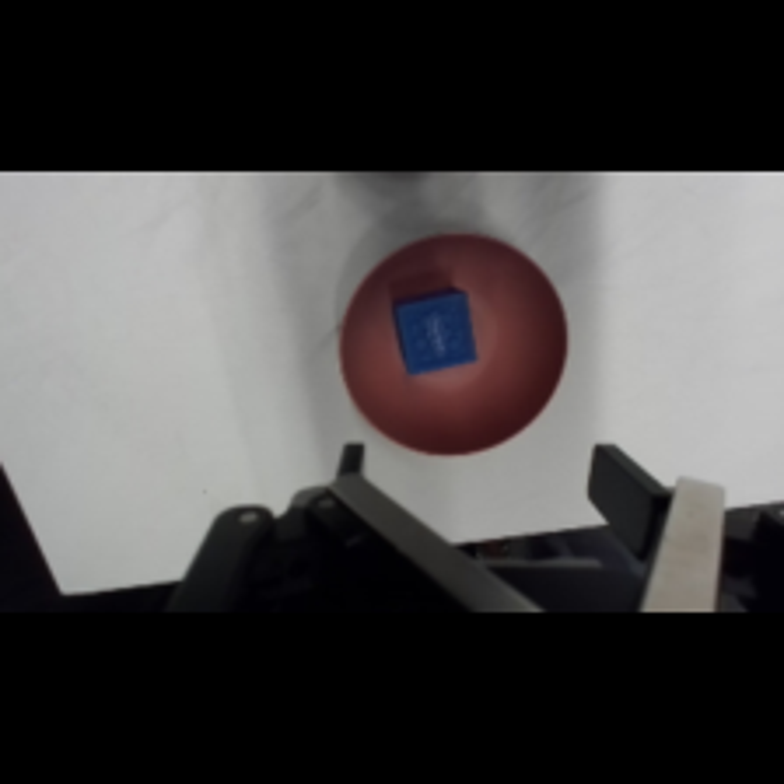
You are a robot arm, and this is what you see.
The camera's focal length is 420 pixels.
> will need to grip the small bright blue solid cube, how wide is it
Approx. 6.0 cm.
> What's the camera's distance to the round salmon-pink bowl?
Approx. 36.7 cm.
